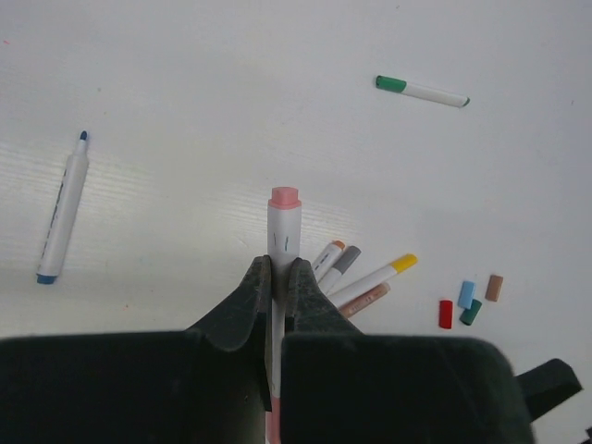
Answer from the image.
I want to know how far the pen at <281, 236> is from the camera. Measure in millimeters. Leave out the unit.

140

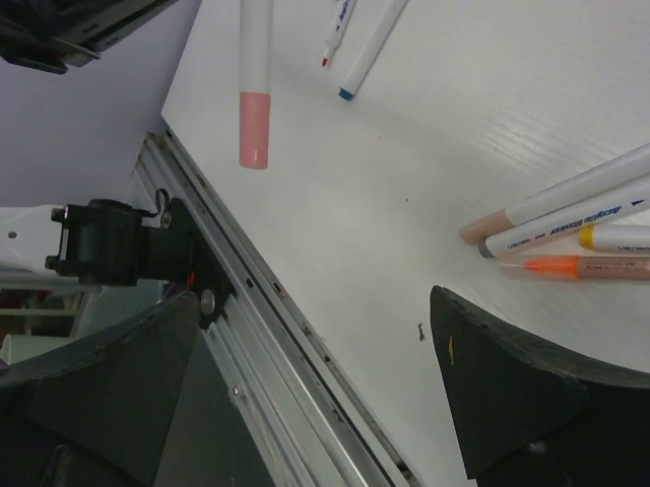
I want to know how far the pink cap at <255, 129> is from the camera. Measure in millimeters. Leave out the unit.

161

